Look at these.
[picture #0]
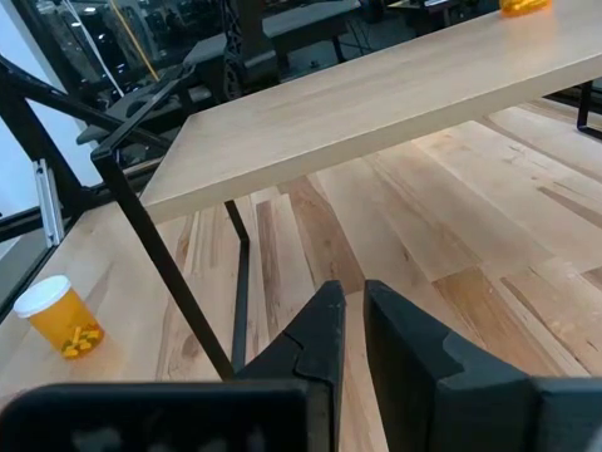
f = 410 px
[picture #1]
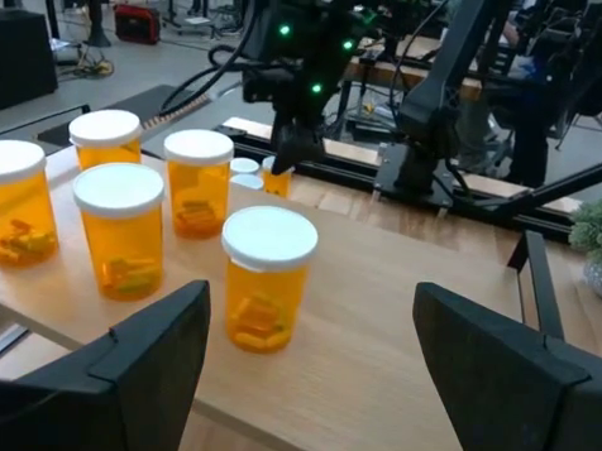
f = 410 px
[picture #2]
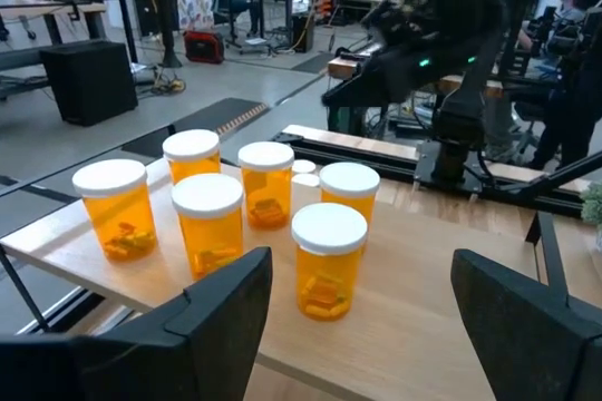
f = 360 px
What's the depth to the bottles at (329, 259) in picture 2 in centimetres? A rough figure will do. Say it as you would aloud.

Twenty centimetres.

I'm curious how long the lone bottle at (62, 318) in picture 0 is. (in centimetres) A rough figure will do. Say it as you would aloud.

Seven centimetres.

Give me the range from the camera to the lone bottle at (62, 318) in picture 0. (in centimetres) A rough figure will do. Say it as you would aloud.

Thirty-four centimetres.

